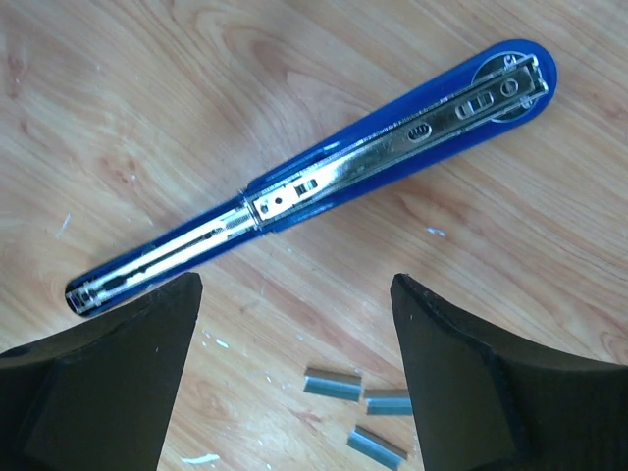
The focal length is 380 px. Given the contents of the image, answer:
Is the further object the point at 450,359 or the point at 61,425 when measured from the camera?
the point at 450,359

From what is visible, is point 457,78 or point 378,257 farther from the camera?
point 378,257

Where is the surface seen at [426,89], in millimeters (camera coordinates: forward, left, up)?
(172, -52, 65)

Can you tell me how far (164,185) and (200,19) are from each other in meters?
0.093

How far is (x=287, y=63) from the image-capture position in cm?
19.1

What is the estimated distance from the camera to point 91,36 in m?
0.212

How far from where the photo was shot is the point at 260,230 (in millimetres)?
195

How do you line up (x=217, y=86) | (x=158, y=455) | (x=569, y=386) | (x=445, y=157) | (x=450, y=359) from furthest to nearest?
(x=217, y=86) → (x=445, y=157) → (x=158, y=455) → (x=450, y=359) → (x=569, y=386)

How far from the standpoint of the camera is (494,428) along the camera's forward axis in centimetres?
6.9

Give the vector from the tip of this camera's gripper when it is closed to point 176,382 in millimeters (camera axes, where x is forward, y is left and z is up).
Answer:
(-23, 38, -30)

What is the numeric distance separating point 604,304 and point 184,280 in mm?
199

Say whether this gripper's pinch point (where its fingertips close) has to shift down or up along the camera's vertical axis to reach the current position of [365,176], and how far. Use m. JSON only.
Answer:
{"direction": "up", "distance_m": 0.046}

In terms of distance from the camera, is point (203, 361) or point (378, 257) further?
point (203, 361)

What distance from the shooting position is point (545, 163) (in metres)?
0.177

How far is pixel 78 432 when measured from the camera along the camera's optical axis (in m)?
0.073

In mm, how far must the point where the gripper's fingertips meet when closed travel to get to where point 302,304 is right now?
82

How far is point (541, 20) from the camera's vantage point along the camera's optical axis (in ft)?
0.531

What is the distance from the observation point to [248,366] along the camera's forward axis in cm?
25.0

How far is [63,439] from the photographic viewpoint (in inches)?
2.72

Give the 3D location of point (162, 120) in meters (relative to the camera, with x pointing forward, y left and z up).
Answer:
(0.216, 0.085, 0.064)

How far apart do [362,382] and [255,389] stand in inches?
2.87

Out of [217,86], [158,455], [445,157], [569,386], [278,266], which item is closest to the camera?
[569,386]

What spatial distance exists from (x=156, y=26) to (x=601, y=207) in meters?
0.240

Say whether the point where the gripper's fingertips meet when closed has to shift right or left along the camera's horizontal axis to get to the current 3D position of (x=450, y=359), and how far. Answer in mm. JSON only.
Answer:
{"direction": "right", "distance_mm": 39}

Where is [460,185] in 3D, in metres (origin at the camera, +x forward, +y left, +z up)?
(0.188, -0.074, 0.023)

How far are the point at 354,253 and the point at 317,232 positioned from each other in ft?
0.078

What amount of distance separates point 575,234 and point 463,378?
0.462ft
